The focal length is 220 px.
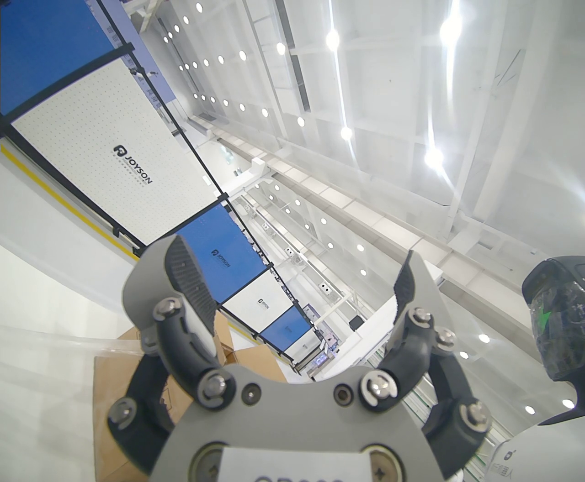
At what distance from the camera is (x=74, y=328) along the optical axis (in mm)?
415

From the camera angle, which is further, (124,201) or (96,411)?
(124,201)

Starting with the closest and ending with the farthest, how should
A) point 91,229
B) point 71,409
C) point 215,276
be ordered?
point 71,409 → point 91,229 → point 215,276

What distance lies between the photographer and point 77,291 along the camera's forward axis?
128.0cm

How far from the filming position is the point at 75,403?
32.5 cm

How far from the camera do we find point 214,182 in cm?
247.9

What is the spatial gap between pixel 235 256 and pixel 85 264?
5.727ft

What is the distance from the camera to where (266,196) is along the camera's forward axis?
9137 millimetres

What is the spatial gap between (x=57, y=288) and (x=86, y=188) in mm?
1992

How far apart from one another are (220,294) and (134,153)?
2.177 m

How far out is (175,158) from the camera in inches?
82.24

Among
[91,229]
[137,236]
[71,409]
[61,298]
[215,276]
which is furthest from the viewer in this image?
[215,276]

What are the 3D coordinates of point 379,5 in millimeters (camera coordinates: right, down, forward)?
(1324, -3887, 3283)

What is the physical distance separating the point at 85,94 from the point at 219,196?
137.8 cm

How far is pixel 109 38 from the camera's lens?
1.428 m

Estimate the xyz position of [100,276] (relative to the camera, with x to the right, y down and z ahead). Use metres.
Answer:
(-1.486, 0.269, 1.563)

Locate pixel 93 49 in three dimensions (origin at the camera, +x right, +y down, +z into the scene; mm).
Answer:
(-1488, -1386, 1398)

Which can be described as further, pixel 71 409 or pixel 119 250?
pixel 119 250

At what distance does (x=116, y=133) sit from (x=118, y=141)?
0.062m

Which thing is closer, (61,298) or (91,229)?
(61,298)

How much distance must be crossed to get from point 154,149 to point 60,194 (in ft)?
2.738

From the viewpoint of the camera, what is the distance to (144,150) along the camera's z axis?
1.913 metres

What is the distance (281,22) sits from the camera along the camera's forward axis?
4.721m
